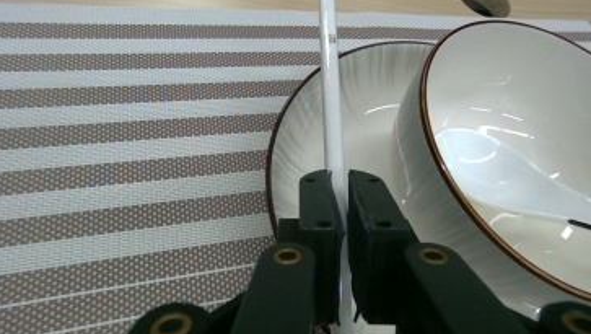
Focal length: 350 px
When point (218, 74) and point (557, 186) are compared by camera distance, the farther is point (218, 74).
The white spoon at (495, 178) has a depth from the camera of 156 mm.
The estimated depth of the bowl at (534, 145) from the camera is 161 mm.
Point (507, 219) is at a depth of 149 mm.
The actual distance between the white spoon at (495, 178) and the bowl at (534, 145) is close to 27 mm.
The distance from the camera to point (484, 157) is 161 mm.
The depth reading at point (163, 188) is 167 mm.
